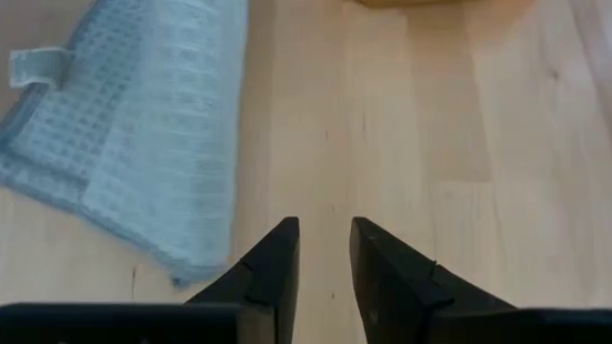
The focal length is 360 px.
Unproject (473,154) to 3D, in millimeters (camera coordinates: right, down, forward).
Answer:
(107, -11, 234)

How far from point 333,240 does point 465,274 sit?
0.259 feet

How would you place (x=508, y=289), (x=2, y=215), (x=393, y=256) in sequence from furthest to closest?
(x=508, y=289), (x=2, y=215), (x=393, y=256)

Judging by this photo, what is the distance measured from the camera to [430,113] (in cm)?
23.8

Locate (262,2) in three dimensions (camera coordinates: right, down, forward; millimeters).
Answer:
(-30, -115, 242)

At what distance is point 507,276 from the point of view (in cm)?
21.2

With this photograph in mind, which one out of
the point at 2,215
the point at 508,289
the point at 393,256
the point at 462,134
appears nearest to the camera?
the point at 393,256

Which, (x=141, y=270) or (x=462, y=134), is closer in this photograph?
(x=141, y=270)

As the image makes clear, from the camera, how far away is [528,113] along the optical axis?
0.833 ft

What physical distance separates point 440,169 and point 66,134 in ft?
0.71

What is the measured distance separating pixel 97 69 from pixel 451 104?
0.730ft

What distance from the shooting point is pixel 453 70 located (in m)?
0.25

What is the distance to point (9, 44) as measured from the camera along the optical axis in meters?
0.20

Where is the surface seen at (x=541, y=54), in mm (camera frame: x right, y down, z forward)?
(176, -88, 274)

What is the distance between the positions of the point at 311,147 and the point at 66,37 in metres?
0.16

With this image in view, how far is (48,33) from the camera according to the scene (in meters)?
0.21

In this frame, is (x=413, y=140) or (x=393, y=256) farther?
(x=413, y=140)

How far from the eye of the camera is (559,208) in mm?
234

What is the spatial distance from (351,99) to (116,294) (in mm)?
172

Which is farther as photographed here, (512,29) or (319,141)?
(512,29)

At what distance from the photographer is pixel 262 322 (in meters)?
0.05

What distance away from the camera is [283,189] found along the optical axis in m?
0.20

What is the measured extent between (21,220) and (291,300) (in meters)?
0.17
